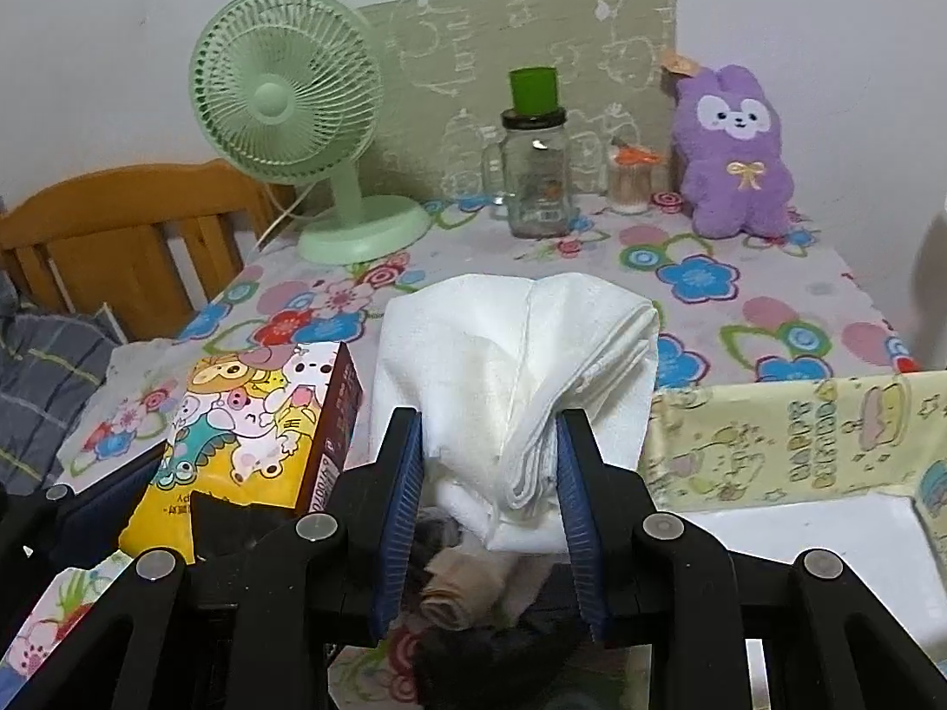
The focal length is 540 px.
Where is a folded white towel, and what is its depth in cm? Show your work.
Location: (519, 383)
Edges: (371, 393), (646, 425)
Size in the image = √((646 - 371)² + (425 - 393)²) = 277 px
True size ≈ 6.9 cm
Depth = focal length × true size / size in the image = 540 × 6.9 / 277 = 13.5 cm
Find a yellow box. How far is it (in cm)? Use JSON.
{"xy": [840, 435], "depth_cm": 22.0}
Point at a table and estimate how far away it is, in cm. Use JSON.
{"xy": [736, 305], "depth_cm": 44.4}
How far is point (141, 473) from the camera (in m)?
0.112
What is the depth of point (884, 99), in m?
0.561
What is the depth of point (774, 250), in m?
0.521
